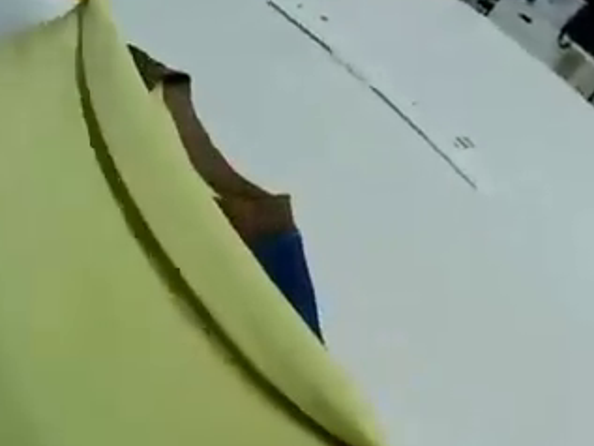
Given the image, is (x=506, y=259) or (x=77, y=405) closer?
(x=77, y=405)

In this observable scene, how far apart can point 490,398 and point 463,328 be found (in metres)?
0.036

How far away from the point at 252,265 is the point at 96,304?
6.3cm

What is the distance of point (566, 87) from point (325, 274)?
0.717 meters

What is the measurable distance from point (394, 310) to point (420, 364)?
2.7 centimetres

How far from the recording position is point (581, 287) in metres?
0.217

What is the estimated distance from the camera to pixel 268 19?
335mm

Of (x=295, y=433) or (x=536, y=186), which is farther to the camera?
(x=536, y=186)

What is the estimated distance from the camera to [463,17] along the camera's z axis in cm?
62.5

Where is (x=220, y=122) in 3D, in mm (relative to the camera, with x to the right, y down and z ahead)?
(-45, -57, 218)

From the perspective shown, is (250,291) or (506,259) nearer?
(250,291)

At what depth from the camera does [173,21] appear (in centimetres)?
29.1

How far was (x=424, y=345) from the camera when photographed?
158mm

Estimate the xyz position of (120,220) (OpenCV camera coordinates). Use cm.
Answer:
(-7.6, -0.3, 15.9)

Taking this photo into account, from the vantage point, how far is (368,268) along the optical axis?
0.178m

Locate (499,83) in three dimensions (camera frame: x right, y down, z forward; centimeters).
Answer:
(23.8, -18.0, 42.2)

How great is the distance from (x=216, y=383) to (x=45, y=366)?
0.215 ft

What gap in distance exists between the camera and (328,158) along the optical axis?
0.731 feet

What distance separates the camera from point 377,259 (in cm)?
18.3

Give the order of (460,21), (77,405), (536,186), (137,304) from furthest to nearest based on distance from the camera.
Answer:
1. (460,21)
2. (536,186)
3. (137,304)
4. (77,405)

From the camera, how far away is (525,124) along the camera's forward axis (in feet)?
1.197

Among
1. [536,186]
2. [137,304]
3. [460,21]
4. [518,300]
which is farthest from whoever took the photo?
[460,21]
